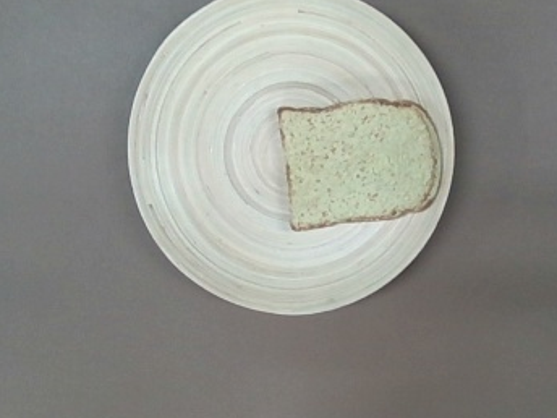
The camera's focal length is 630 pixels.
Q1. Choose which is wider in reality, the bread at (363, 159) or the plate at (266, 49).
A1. the plate

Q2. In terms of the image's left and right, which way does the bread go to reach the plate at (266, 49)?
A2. left

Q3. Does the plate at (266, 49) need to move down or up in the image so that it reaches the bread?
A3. down

